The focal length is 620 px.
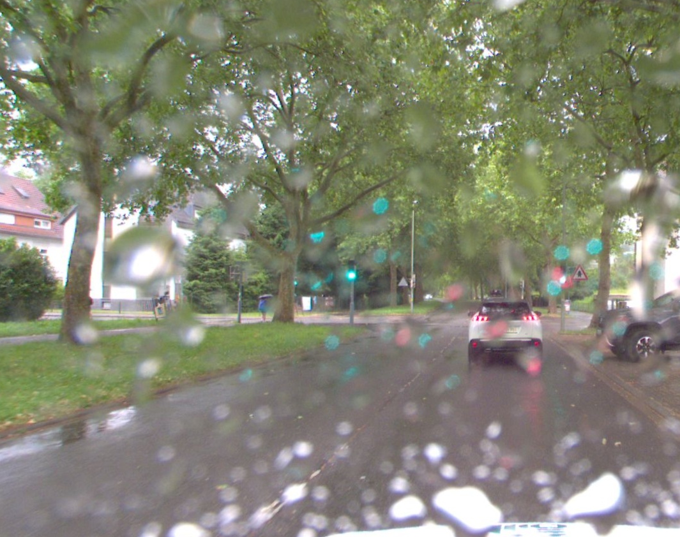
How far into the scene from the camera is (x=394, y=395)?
9.69m

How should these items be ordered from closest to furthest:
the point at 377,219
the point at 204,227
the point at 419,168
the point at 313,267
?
the point at 419,168
the point at 204,227
the point at 377,219
the point at 313,267

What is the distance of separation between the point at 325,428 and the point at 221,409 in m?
2.07

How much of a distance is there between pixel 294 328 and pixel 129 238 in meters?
34.0

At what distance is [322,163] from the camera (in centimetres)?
3447

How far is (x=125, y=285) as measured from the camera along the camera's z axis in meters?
56.6

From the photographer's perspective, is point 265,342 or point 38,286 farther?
point 38,286

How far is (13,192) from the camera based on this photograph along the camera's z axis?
2866 inches

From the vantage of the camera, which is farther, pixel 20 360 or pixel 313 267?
pixel 313 267

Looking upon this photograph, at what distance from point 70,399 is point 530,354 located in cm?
866

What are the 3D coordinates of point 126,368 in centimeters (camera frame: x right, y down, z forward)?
(-369, 185, 1290)

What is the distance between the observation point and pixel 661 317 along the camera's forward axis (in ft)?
42.9

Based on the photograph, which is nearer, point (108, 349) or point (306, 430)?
point (306, 430)

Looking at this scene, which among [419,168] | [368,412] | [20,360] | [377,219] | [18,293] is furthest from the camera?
[377,219]

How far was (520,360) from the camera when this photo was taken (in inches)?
528

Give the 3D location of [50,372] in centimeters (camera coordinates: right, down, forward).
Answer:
(-474, 182, 1247)

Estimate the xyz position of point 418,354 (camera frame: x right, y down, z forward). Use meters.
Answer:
(2.15, 2.26, 16.40)

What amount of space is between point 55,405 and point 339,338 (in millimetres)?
13428

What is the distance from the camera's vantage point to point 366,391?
407 inches

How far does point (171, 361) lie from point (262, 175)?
20567mm

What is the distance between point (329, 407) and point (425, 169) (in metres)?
26.9

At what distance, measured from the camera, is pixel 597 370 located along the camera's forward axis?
1207cm

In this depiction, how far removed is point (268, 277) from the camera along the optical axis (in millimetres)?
60298
